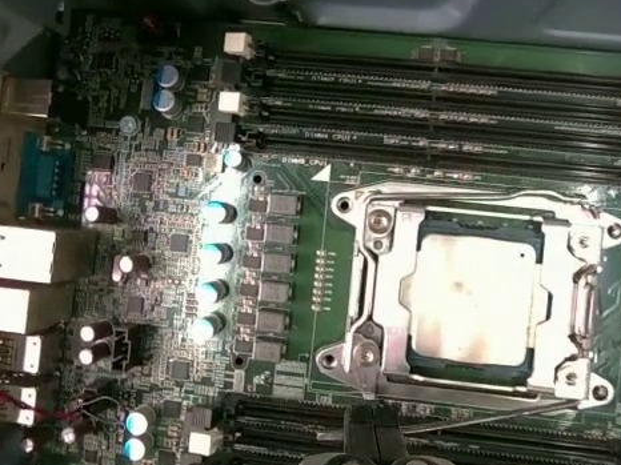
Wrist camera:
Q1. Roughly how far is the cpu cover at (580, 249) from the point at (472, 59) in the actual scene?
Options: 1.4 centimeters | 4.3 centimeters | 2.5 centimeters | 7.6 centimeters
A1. 7.6 centimeters

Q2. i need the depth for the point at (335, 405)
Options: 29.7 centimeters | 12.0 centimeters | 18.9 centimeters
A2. 18.9 centimeters

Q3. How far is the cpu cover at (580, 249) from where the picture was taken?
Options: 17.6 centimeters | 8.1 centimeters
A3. 17.6 centimeters

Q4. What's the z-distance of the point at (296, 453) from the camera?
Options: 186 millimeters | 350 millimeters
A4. 186 millimeters

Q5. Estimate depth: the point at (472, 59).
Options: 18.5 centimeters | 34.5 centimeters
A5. 18.5 centimeters

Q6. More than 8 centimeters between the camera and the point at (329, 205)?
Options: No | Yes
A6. Yes

